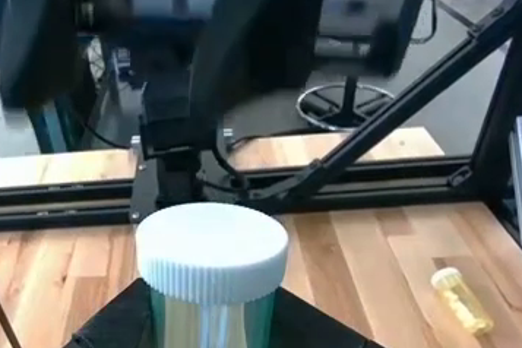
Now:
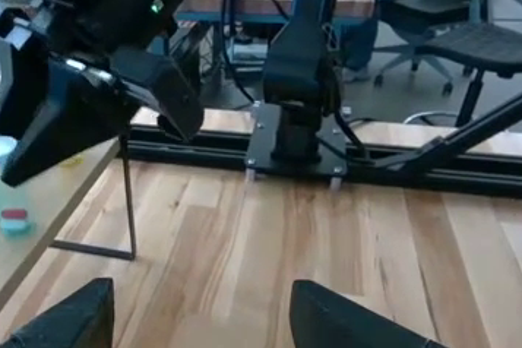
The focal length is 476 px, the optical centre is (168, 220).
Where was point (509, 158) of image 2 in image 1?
[385, 164]
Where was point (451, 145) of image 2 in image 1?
[329, 167]
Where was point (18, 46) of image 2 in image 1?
moved
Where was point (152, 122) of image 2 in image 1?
[31, 182]
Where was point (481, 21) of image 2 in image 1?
out of view
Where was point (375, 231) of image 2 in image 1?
hidden
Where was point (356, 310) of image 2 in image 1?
on the gripper
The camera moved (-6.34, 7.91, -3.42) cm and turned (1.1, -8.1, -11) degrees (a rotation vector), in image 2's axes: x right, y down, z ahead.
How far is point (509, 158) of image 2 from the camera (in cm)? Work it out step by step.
Match in image 1: (385, 164)
Lens distortion: small
Corrected for the turn = (385, 164) rotated by (-1.1, 8.1, 11) degrees = (478, 222)
Parallax in y = 222 - 158 = 64 px
Pixels from centre = 222 - 220 = 2 px
Depth = (focal length · move down - pixels from centre · move ahead) / parallax = (476 · 7.91 - 2 · (-3.42)) / 64 = (3765.16 - (-6.84)) / 64 = 3772 / 64 = 58.9 cm
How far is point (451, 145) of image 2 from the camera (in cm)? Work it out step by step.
Match in image 1: (329, 167)
Lens distortion: small
Corrected for the turn = (329, 167) rotated by (-1.1, 8.1, 11) degrees = (415, 213)
Parallax in y = 213 - 145 = 68 px
Pixels from centre = 213 - 220 = -7 px
Depth = (focal length · move down - pixels from centre · move ahead) / parallax = (476 · 7.91 - (-7) · (-3.42)) / 68 = (3765.16 - 23.94) / 68 = 3741.22 / 68 = 55.0 cm
